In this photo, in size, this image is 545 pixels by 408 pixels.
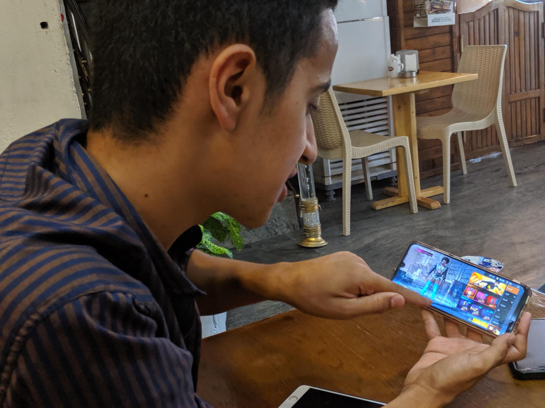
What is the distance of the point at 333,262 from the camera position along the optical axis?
89 centimetres

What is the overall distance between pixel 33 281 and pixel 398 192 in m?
3.77

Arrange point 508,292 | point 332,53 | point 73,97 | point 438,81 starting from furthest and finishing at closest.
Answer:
point 438,81, point 73,97, point 508,292, point 332,53

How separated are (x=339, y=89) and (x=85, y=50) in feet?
6.47

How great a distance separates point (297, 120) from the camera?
641 mm

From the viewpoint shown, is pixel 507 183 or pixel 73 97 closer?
pixel 73 97

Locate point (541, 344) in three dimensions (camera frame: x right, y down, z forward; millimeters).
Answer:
(417, 217, 767)

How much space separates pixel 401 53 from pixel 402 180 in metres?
1.01

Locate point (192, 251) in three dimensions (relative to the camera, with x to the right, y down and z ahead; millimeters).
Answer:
(-172, 101, 1059)

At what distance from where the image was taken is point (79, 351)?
0.41 metres

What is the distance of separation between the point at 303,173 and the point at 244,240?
0.65 m

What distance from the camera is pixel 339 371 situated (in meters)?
0.77

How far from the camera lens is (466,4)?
438 centimetres

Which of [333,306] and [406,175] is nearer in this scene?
[333,306]

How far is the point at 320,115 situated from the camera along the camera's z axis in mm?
3414

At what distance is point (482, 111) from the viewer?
4.00 metres

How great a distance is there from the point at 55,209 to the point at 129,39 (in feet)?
0.74

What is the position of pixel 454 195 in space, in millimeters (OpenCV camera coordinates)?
(1417, -70, 3865)

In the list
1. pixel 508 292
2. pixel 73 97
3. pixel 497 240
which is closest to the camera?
pixel 508 292

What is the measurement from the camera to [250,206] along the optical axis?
27.4 inches

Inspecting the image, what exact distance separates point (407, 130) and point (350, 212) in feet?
2.57

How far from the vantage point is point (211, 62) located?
560 millimetres

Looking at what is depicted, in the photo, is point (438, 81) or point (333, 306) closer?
point (333, 306)
